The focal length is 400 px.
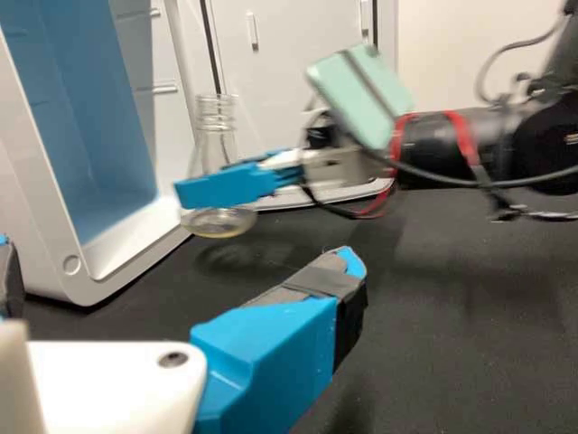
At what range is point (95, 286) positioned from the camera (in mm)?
411

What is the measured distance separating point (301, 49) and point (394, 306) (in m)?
0.344

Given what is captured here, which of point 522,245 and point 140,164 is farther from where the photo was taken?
point 140,164

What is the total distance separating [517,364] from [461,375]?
41 millimetres

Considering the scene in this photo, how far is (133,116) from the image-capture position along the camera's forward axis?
57.0 cm

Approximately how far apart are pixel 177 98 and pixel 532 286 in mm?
457

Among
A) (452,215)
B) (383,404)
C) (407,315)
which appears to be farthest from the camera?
(452,215)

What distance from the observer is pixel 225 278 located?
0.441m

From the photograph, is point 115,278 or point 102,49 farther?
point 102,49

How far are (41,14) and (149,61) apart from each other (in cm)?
16.6

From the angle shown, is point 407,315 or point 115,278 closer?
point 407,315

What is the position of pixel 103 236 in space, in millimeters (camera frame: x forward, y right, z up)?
(525, -237, -23)

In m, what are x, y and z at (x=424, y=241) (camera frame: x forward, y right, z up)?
(0.468, 0.158, -0.027)

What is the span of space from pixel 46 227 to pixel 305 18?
0.378m

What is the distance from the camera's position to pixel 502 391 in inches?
10.72

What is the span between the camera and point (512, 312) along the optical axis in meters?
0.343

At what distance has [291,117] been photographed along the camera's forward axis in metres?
0.559

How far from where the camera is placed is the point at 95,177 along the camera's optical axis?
2.068ft

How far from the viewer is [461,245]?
1.476ft

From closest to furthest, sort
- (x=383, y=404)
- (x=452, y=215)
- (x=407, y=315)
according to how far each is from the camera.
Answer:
(x=383, y=404), (x=407, y=315), (x=452, y=215)

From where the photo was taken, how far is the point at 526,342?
0.310 metres

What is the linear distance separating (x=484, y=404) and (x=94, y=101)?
0.584m

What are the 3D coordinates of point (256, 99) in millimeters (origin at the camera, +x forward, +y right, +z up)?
(546, -42, 161)
